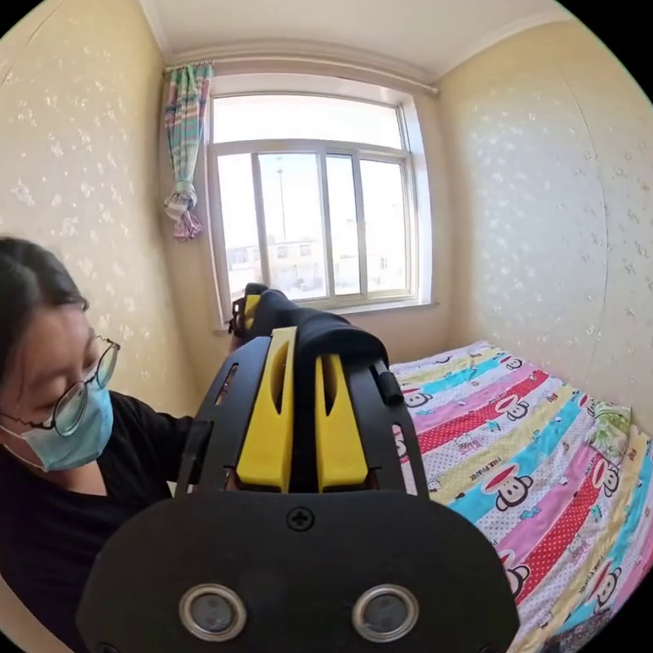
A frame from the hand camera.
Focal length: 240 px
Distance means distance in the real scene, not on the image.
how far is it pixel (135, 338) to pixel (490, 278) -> 209 centimeters or so.
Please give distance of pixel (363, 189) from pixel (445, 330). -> About 128 centimeters.
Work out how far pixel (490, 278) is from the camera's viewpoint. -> 145 centimeters or so.
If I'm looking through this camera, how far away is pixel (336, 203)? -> Roughly 156 centimeters from the viewpoint.
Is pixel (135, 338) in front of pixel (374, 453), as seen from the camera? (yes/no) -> No.
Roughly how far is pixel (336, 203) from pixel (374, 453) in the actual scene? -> That's roughly 175 centimeters.
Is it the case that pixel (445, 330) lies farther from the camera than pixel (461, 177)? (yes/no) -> Yes.
